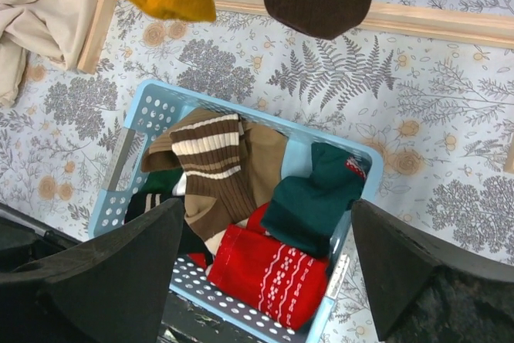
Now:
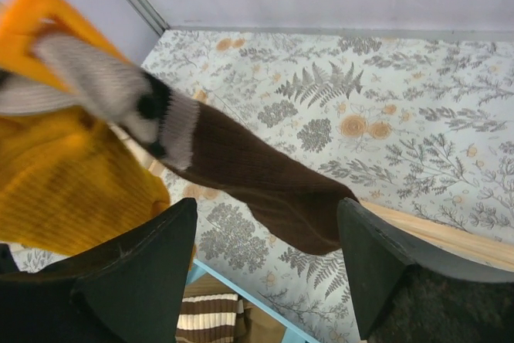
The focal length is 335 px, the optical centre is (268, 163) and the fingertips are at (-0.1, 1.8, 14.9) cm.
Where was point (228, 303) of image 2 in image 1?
[230, 123]
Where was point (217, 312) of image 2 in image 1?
[220, 133]
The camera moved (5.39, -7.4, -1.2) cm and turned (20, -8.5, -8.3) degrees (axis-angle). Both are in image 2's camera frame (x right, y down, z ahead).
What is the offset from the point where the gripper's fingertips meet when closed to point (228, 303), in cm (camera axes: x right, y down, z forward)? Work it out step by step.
Match in image 1: (230, 123)
Lens distortion: small
Corrected for the turn = (230, 123) rotated by (-20, 8.5, 8.3) degrees = (278, 240)
Disparity in y = 240 - 303 = -63 px
Pixels from centre = 240 - 163 = 77 px
Depth = (focal length * move down - pixels from centre * move ahead) / disparity = (335 * (-7.4) - 77 * (-1.2)) / (-63) = (-2479 - (-92.4)) / (-63) = -2386.6 / (-63) = 37.9 cm
Right of the camera = (x - centre x) * depth / focal length = (228 - 268) * 37.9 / 335 = -4.5 cm
Down from the camera = (y - centre y) * depth / focal length = (303 - 163) * 37.9 / 335 = 15.8 cm
Offset = (right, down, depth) - fingertips = (-4.5, 15.8, 37.9) - (-0.1, 1.8, 14.9) = (-4.4, 14.0, 23.0) cm
If I closed now, would that point be between the fingertips? no
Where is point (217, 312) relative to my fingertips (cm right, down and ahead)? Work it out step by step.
Match in image 1: (220, 133)
Lens distortion: small
Corrected for the turn = (220, 133) rotated by (-20, 8.5, 8.3) degrees = (266, 248)
Disparity in y = 248 - 312 = -64 px
Pixels from centre = 248 - 163 = 85 px
Depth = (focal length * move down - pixels from centre * move ahead) / disparity = (335 * (-7.4) - 85 * (-1.2)) / (-64) = (-2479 - (-102)) / (-64) = -2377 / (-64) = 37.1 cm
Right of the camera = (x - centre x) * depth / focal length = (217 - 268) * 37.1 / 335 = -5.6 cm
Down from the camera = (y - centre y) * depth / focal length = (312 - 163) * 37.1 / 335 = 16.5 cm
Offset = (right, down, depth) - fingertips = (-5.6, 16.5, 37.1) - (-0.1, 1.8, 14.9) = (-5.5, 14.7, 22.2) cm
If I closed now, would that point be between the fingertips? no
